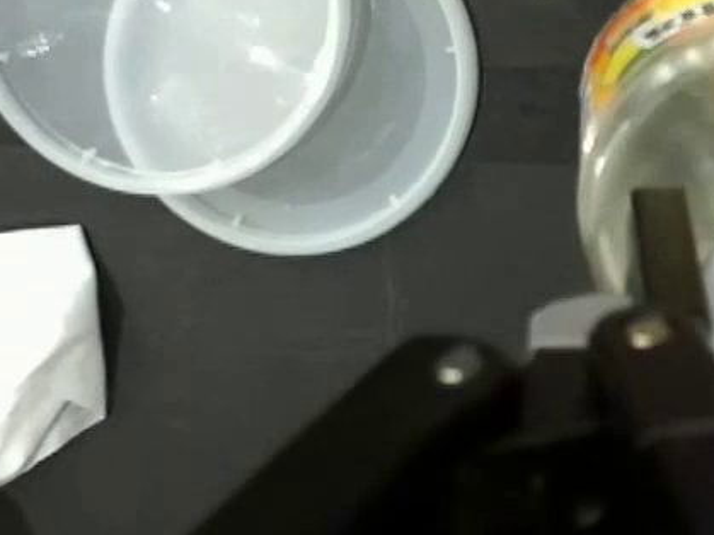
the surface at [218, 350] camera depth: 0.44 m
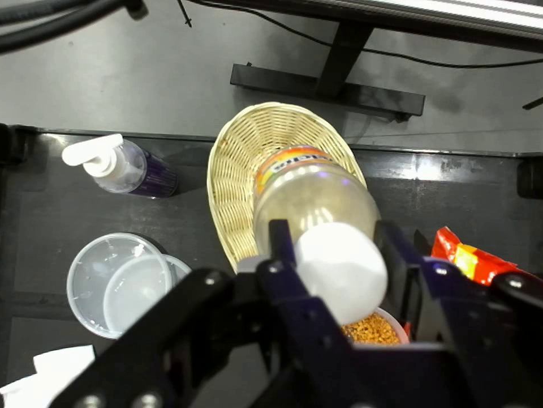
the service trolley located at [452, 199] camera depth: 0.49 m
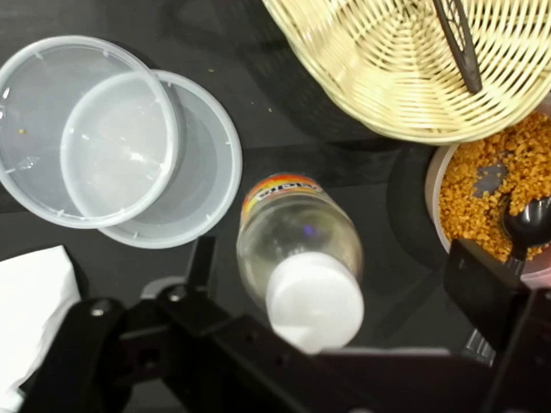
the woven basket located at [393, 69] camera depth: 0.26 m
